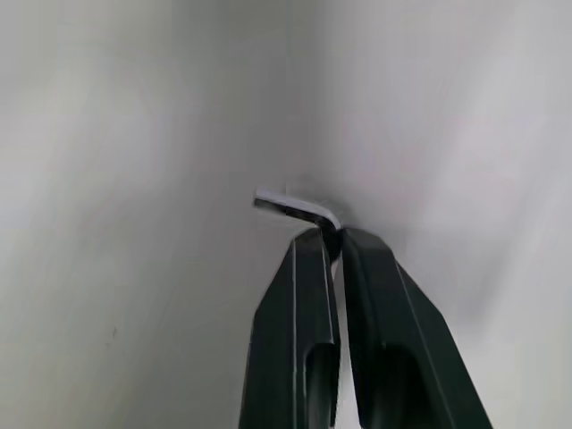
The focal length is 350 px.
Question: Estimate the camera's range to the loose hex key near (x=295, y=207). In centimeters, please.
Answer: approx. 9.8 cm

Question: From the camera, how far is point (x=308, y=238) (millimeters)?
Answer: approx. 85 mm

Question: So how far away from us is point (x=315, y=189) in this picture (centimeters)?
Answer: approx. 10.3 cm

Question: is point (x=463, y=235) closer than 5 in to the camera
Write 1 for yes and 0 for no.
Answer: 1

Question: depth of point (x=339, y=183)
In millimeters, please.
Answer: approx. 103 mm

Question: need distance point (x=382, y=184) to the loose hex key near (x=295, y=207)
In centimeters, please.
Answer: approx. 2.7 cm

